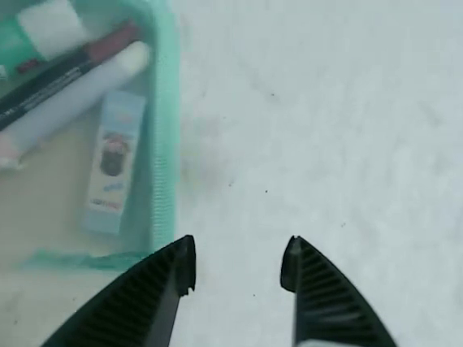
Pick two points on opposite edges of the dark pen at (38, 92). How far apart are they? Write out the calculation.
Actual size ~ 1.2 cm
Endpoints: (29, 79), (43, 100)
Size in pixels = sqrt((43 - 29)**2 + (100 - 79)**2) = 25 px
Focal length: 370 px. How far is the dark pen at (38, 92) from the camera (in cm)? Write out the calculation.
Depth = focal length * actual size / size in pixels = 370 * 1.2 / 25 = 17.8 cm
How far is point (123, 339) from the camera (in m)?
0.088
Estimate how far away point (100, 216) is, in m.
0.179
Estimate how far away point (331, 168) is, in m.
0.197
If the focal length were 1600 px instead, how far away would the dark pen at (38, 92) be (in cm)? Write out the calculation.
Depth = focal length * actual size / size in pixels = 1600 * 1.2 / 25 = 76.8 cm
